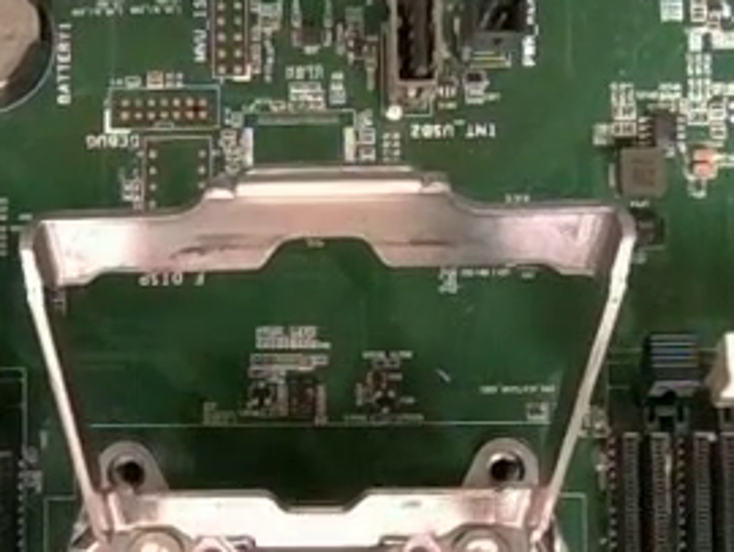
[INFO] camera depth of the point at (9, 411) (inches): 6
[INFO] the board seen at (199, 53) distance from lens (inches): 7
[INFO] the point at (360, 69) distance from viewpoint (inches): 7
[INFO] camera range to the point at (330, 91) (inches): 7
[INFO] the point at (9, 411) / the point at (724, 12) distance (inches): 5
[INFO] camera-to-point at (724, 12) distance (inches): 7
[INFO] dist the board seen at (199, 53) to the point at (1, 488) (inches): 3
